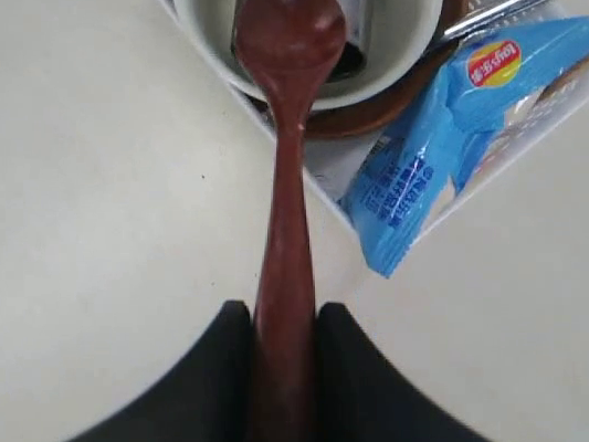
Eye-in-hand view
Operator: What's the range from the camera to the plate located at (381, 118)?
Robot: Looks like 12.1 in.
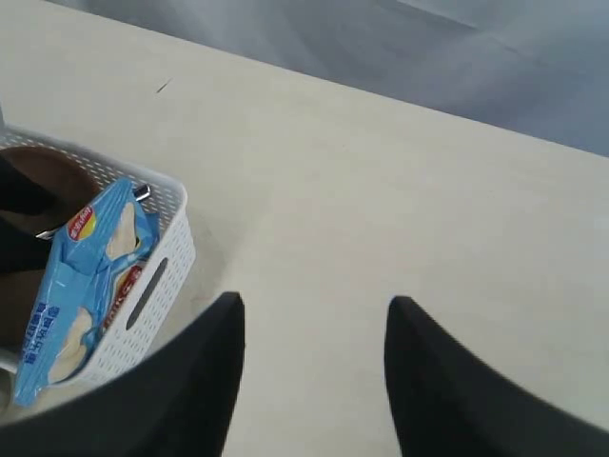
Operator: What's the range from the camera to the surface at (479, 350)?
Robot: Looks like 14.3 in.
